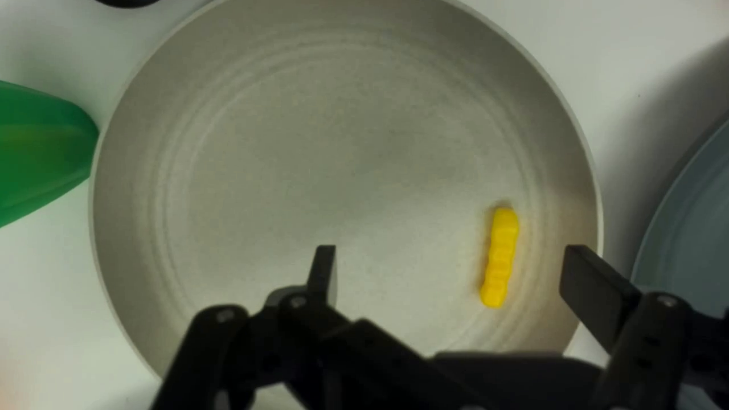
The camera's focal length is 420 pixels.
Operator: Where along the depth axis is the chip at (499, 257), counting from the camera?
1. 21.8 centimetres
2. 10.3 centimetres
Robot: 1. 21.8 centimetres
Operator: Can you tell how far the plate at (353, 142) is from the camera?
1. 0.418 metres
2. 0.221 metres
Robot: 2. 0.221 metres
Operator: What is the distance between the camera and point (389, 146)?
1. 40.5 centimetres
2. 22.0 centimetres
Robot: 2. 22.0 centimetres
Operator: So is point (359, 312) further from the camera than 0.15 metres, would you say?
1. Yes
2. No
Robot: 1. Yes
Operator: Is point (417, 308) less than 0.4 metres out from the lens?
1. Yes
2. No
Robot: 1. Yes
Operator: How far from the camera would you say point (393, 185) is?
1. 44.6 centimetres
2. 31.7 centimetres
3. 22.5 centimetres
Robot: 3. 22.5 centimetres
